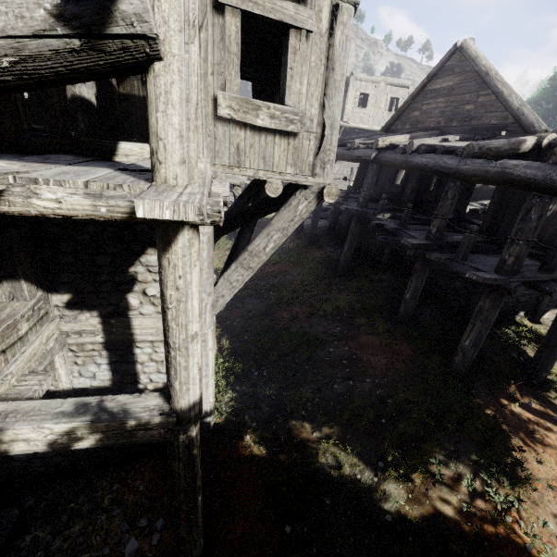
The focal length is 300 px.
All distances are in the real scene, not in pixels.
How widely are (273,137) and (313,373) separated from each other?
6010 mm

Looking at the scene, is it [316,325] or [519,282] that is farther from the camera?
[316,325]

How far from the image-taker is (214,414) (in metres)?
6.93

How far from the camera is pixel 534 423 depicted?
23.2 feet

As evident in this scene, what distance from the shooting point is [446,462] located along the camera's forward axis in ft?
19.3

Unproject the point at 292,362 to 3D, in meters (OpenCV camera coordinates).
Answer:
(0.41, 2.48, 8.74)

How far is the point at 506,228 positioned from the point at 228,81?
8.81 m

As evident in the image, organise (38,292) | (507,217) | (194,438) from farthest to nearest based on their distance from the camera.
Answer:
1. (507,217)
2. (38,292)
3. (194,438)

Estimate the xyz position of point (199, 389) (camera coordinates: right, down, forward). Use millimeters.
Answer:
(-1007, 1415, 3718)

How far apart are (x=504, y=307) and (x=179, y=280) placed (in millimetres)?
11032

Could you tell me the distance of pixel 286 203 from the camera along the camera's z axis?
17.6 ft

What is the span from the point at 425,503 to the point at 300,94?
24.2 ft

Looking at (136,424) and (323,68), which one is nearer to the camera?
(136,424)

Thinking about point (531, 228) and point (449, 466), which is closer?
point (449, 466)

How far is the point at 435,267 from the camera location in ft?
37.2

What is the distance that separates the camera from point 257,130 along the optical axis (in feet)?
15.4

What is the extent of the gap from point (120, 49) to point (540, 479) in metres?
9.31

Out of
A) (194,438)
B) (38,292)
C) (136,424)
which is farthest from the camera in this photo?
(38,292)

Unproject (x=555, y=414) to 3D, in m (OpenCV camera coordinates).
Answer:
(6.81, 3.35, 7.43)

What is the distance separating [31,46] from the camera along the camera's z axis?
196 centimetres

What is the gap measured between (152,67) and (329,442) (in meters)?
7.16

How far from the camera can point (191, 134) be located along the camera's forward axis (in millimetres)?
2558

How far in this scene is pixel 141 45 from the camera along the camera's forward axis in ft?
6.94
